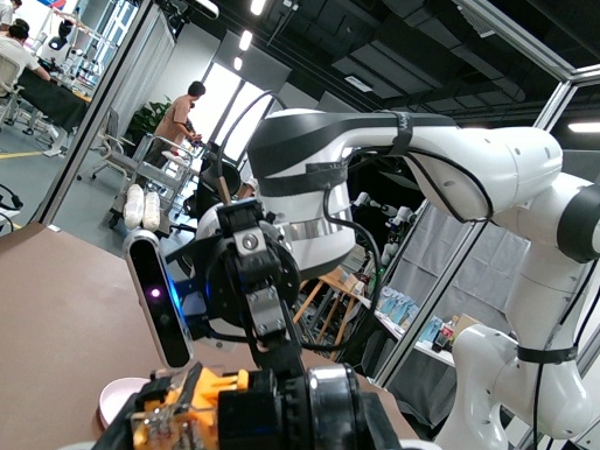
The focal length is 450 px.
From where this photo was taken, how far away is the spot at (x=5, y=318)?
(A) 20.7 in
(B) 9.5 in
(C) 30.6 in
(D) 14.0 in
(C)

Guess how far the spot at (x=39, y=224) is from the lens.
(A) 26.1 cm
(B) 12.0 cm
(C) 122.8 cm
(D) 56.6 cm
(C)

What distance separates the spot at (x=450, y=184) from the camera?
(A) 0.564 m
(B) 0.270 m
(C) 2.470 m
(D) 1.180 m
(A)

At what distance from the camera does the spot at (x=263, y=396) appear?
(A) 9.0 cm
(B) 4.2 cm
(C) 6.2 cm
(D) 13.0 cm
(D)

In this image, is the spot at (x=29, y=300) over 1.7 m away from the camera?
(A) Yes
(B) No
(B)

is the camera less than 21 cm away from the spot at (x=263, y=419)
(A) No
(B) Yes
(B)

